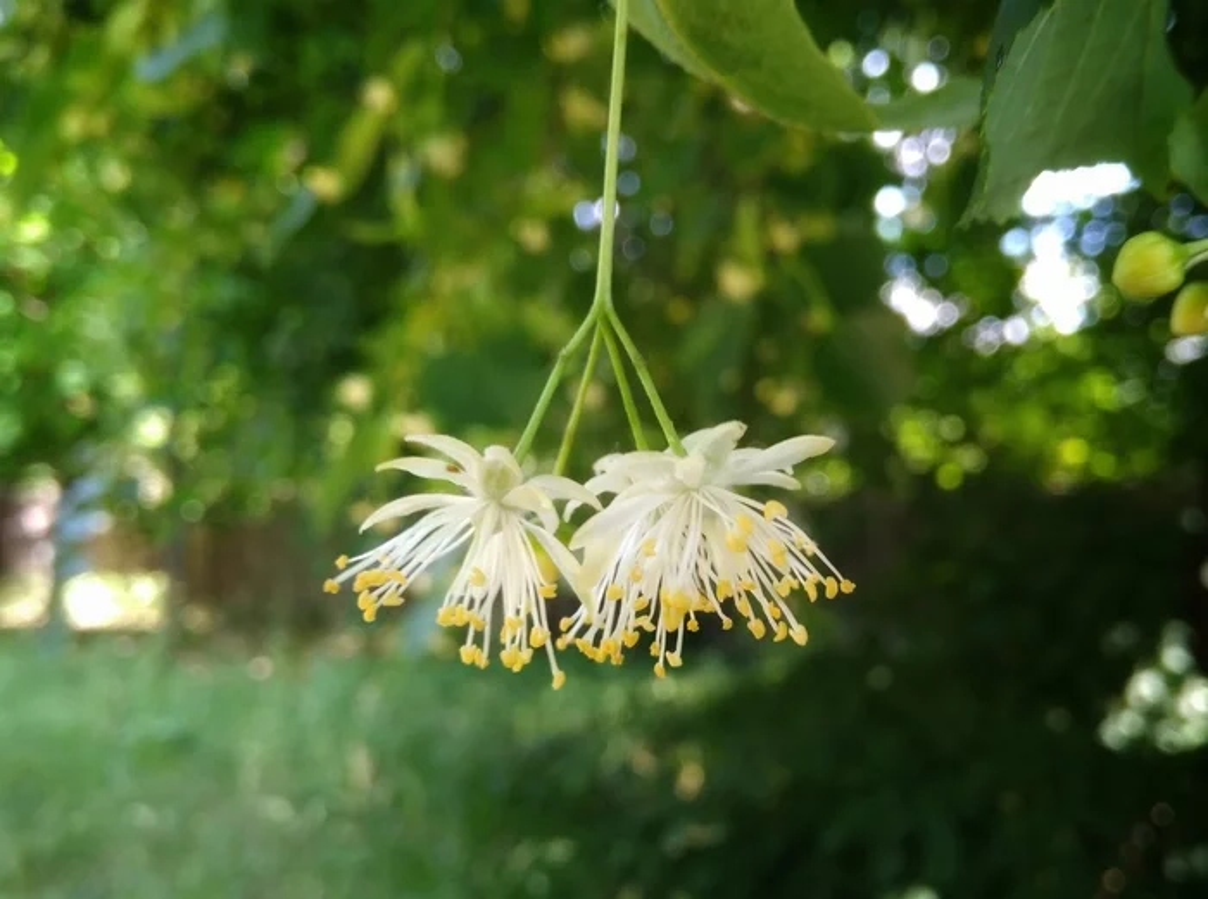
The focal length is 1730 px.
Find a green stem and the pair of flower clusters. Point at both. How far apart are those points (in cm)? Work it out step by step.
Green stem: at (578, 401), depth ≈ 8.8 cm
Pair of flower clusters: at (622, 551), depth ≈ 9.9 cm
Difference across the image ≈ 0.9 cm
Depth difference = 9.9 - 8.8 = 1.1 cm
Straight-line distance = √(difference across the image² + depth difference²) = √(0.9² + 1.1²) = 1.4 cm
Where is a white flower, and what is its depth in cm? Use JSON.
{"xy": [694, 546], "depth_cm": 9.7}
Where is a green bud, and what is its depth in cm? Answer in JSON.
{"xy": [1150, 266], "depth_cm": 9.0}
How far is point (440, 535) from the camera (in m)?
0.105
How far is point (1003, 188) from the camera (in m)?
0.089
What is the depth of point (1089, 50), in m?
0.088
